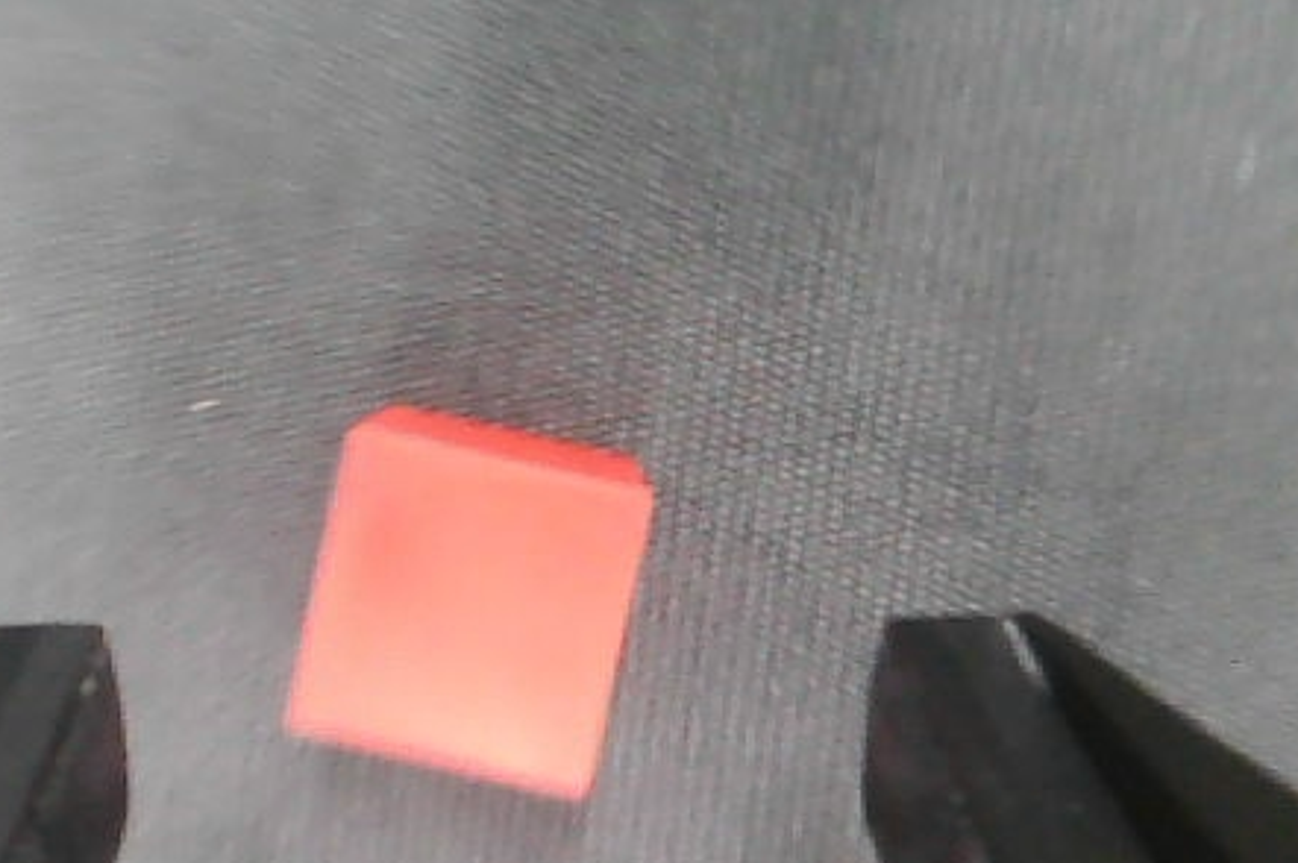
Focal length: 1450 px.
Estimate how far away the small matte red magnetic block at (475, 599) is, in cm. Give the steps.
True span ~ 3.6 cm
Endpoints: (317, 564), (624, 632)
Span in pixels = sqrt((624 - 317)**2 + (632 - 564)**2) = 314 px
Distance from the camera = focal length * true span / span in pixels = 1450 * 3.6 / 314 = 16.6 cm
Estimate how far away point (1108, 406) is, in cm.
18.9
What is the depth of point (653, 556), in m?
0.192
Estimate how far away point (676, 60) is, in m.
0.191
